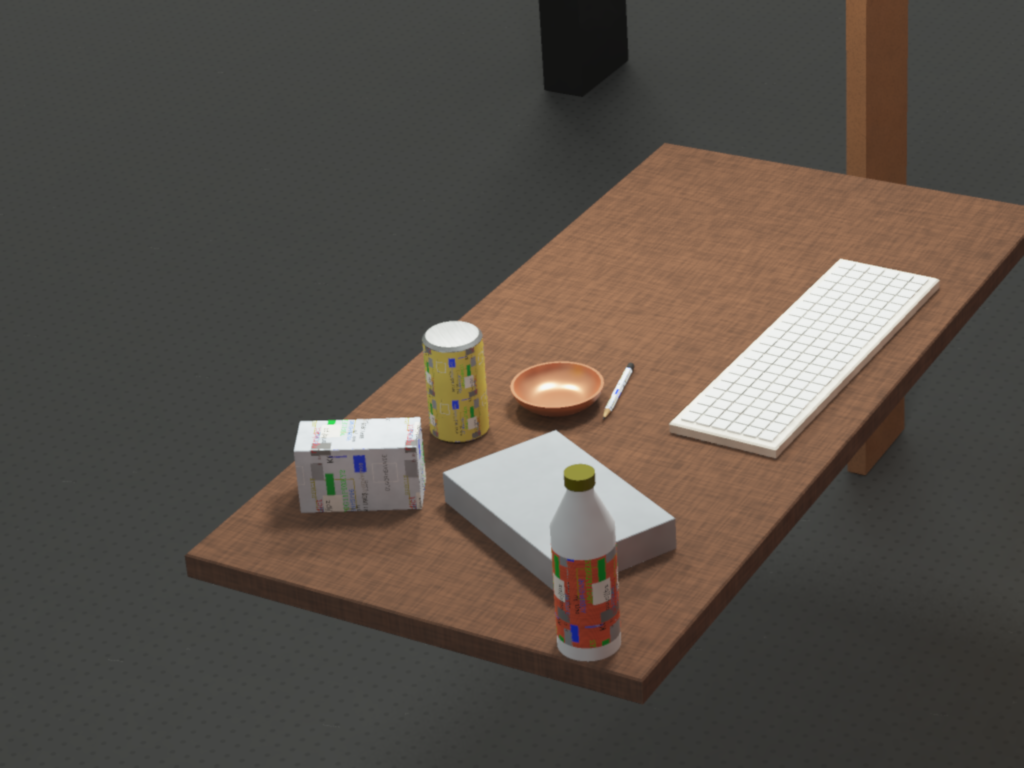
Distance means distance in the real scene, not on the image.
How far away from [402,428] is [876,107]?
1455 millimetres

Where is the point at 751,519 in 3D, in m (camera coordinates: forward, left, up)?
(2.845, -0.249, -0.141)

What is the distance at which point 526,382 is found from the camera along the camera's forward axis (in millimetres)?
3095

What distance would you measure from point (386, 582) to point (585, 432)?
348 millimetres

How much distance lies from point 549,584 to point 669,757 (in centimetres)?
109.1

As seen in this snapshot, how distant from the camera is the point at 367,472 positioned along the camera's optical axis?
9.456 ft

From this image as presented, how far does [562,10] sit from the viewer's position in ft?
18.70

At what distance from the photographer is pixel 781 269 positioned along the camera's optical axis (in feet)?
10.93

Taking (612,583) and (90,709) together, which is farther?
(90,709)

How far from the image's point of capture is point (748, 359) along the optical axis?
3106mm

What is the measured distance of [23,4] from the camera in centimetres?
645.8

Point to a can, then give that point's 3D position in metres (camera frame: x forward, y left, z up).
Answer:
(456, 382), at (2.974, 0.060, 0.002)

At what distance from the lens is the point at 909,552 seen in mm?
4192

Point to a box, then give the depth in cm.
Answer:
(360, 465), 287.8 cm

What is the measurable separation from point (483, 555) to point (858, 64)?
149.1 centimetres

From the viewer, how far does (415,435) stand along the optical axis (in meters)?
2.88

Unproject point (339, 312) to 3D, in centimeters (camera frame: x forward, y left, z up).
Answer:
(499.7, 31.5, 13.0)

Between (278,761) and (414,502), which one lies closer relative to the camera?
(414,502)
